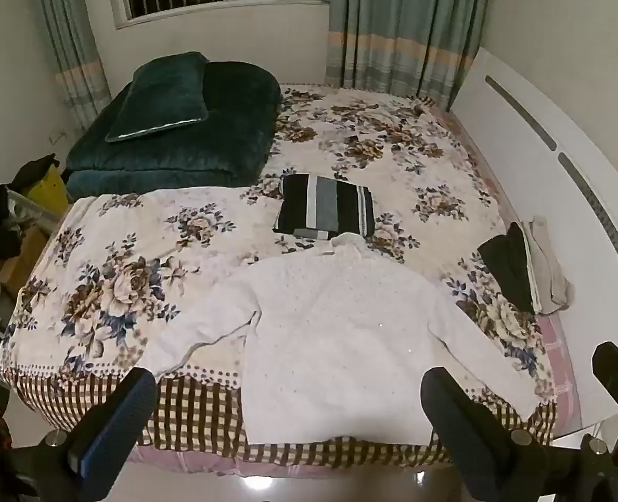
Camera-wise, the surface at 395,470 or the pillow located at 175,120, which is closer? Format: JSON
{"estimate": "surface at 395,470"}
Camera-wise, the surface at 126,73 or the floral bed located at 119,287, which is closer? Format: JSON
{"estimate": "floral bed located at 119,287"}
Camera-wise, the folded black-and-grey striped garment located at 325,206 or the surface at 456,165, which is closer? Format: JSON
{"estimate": "folded black-and-grey striped garment located at 325,206"}
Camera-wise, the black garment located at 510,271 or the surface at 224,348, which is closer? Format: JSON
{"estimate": "surface at 224,348"}
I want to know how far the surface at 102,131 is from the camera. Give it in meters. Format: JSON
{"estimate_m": 1.09}
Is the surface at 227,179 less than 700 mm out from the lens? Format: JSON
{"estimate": false}
